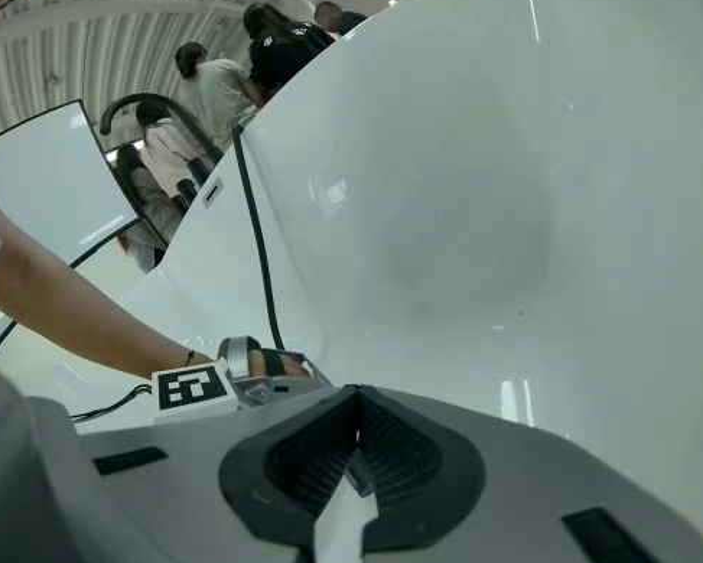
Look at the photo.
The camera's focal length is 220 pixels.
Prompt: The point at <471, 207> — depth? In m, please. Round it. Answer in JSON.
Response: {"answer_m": 0.23}

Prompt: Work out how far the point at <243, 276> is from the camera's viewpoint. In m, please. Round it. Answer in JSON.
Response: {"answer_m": 0.51}

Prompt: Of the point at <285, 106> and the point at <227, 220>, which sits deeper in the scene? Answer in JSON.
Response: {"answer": "point at <227, 220>"}

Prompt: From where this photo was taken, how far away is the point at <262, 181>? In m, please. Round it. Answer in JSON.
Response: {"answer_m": 0.36}

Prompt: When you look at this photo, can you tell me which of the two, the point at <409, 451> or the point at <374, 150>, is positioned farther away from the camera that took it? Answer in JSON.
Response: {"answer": "point at <374, 150>"}

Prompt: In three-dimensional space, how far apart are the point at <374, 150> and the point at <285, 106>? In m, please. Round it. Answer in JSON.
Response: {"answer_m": 0.18}

